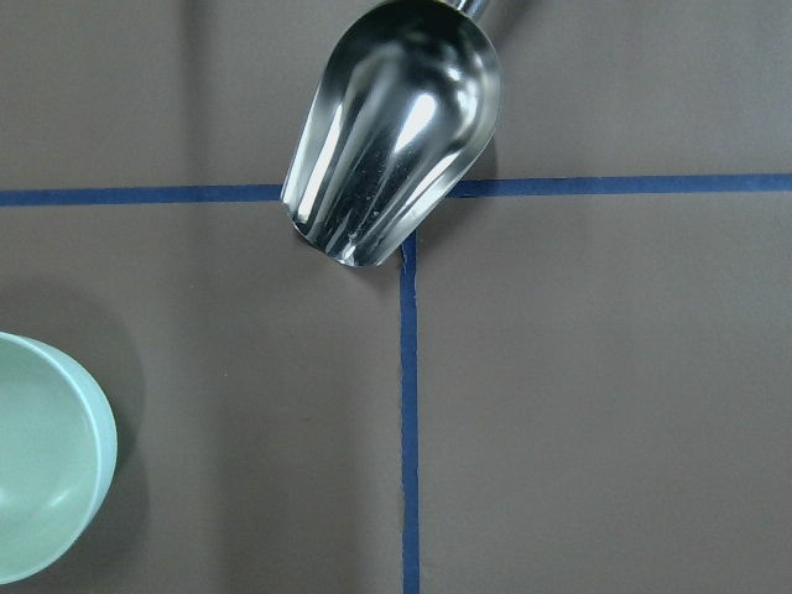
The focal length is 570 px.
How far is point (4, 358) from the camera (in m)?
0.342
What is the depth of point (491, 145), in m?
0.342
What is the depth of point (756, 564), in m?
0.336
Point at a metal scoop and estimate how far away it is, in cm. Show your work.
Location: (405, 108)
Opposite edges: (315, 94), (477, 157)
Span in pixels = √((477 − 315)² + (157 − 94)²) = 174 px
Real span ≈ 9.5 cm
Distance = focal length × real span ÷ span in pixels = 570 × 9.5 ÷ 174 = 31.1 cm
